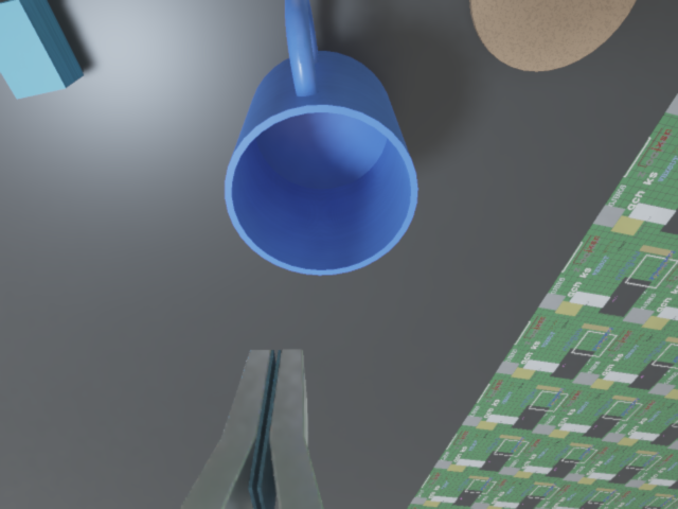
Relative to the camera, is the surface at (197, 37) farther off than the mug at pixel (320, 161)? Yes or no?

No

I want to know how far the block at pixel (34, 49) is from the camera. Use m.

0.235m

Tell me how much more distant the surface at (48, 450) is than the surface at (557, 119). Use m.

0.193m

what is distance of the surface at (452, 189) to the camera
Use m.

0.317m

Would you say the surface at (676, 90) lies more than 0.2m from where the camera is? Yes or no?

Yes

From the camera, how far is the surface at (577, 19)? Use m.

0.253m

